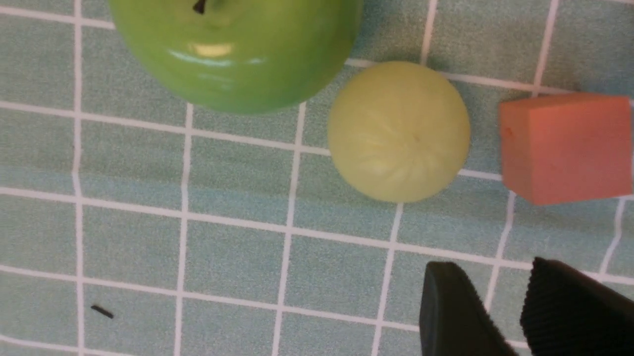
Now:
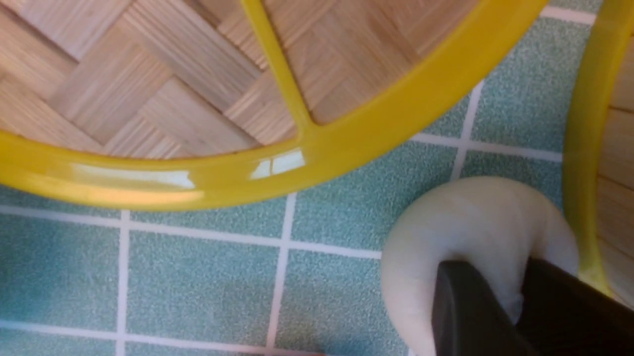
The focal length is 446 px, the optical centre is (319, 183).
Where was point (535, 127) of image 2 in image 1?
out of view
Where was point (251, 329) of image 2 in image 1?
[523, 67]
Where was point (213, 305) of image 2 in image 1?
[496, 44]
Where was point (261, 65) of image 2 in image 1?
out of view
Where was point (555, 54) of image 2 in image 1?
out of view
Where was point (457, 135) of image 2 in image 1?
out of view
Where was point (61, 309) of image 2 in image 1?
[380, 45]
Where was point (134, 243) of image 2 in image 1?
out of view
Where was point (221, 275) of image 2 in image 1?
[505, 17]
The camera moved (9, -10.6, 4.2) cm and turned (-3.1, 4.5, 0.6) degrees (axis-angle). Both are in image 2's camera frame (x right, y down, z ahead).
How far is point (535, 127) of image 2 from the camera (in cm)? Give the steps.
Match in image 1: out of view, so can't triangulate
Depth by eye ≈ 13.3 cm
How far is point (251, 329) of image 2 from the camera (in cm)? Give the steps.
Match in image 1: (523, 67)
Lens distortion: small
Without the rotation = (523, 67) rotated by (3.1, -4.5, -0.6) degrees = (483, 43)
Parallax in y = 43 − 329 = -286 px
Pixels from centre = 43 − 183 = -140 px
Depth = (focal length × move down − pixels from centre × move ahead) ÷ parallax = (446 × (-10.6) − (-140) × 4.2) ÷ (-286) = (-4727.6 − (-588)) ÷ (-286) = -4139.6 ÷ (-286) = 14.5 cm
